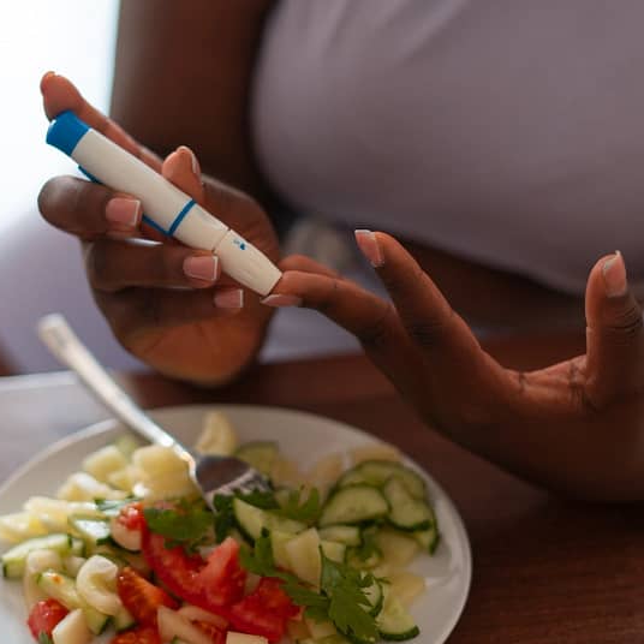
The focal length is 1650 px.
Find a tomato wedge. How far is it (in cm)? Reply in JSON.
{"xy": [220, 586], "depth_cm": 69.4}
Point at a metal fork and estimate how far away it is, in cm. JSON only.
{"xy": [142, 424], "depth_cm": 80.5}
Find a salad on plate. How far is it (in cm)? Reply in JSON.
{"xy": [224, 559], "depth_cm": 69.9}
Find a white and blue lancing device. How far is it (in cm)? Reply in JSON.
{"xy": [161, 201], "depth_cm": 67.9}
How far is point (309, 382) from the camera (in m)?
0.881
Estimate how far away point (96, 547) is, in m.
0.720
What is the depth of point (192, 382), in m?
0.870
